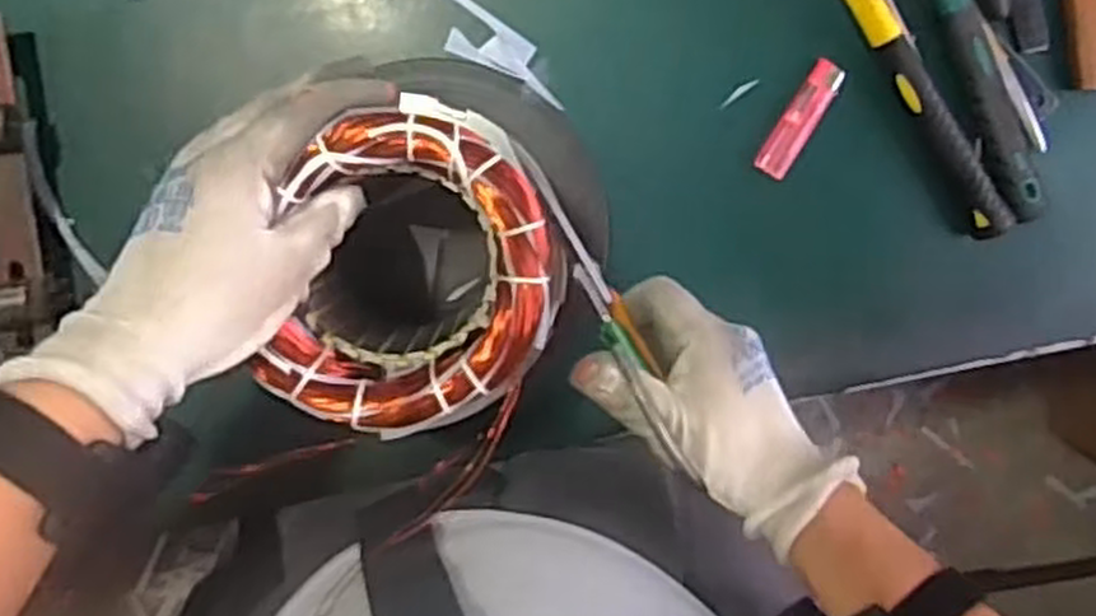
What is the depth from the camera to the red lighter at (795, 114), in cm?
59.6
